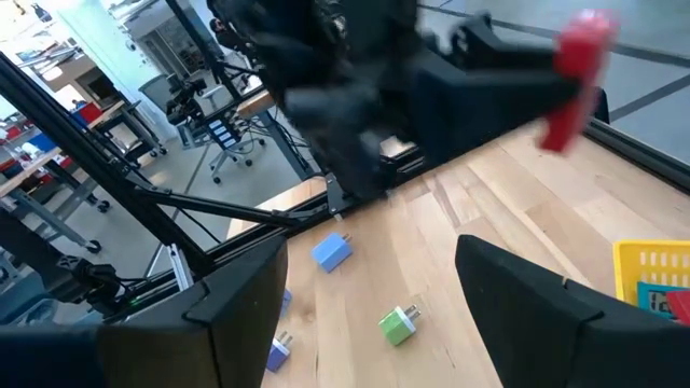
In the gripper's forward direction, the gap from the tips to the red translucent block at x=585, y=39 measures 0.07 m.
To grasp the red translucent block at x=585, y=39, the jaws have to slide right.
The gap between the jaw tips and the green charger is about 0.33 m.
In tool coordinates, the vertical delta from the gripper's pointing axis to the red translucent block at x=585, y=39 is 0.06 m up.
